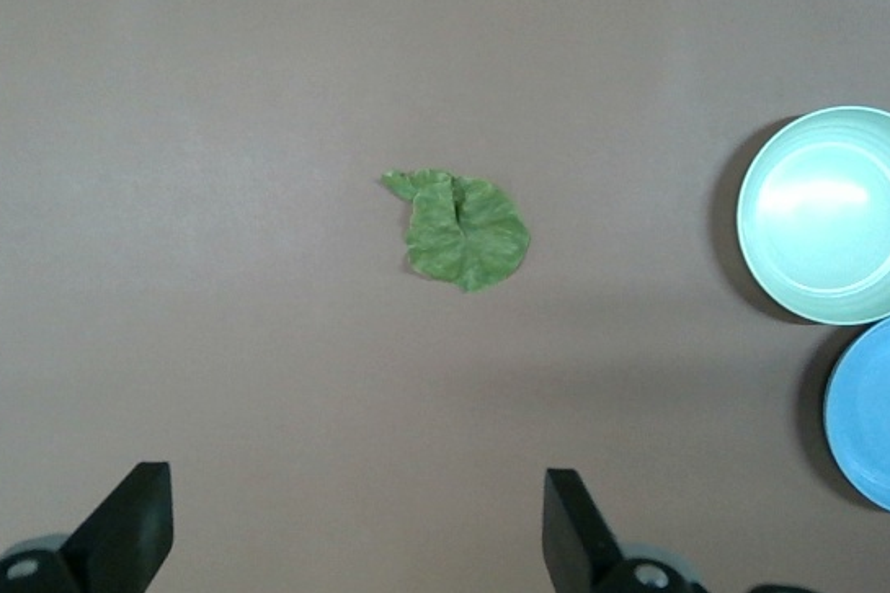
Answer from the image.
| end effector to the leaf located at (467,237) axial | 42.9 cm |
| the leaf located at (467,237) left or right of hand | right |
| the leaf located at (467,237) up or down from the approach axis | up |
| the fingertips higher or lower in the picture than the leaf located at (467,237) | lower |
